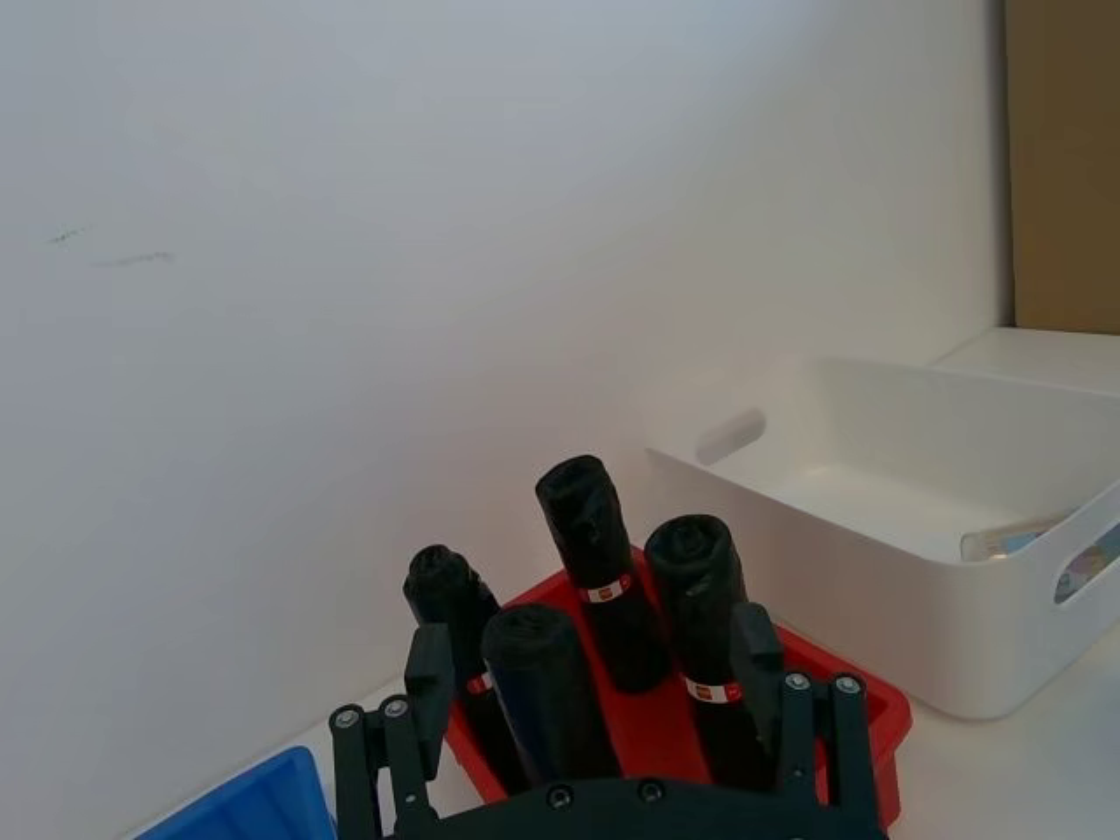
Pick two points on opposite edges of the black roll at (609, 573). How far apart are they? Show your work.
Real size: about 3.8 cm
Edges: (574, 587), (632, 565)
Size in the image = sqrt((632 - 574)^2 + (587 - 565)^2) = 62 px
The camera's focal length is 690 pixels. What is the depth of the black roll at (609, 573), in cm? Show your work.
Distance = focal length * real size / size in the image = 690 * 3.8 / 62 = 42.3 cm
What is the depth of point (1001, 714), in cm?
35.3
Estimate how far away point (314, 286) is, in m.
0.459
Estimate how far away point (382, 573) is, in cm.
51.8
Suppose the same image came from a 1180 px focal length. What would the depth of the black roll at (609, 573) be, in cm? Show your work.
Distance = focal length * real size / size in the image = 1180 * 3.8 / 62 = 72.3 cm
